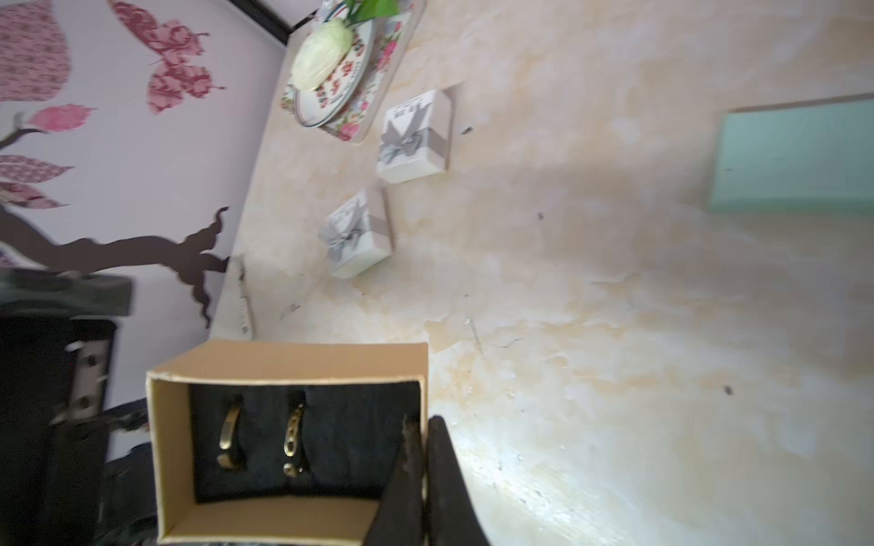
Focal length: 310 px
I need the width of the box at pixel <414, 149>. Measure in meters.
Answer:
0.08m
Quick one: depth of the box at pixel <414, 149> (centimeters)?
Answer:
30cm
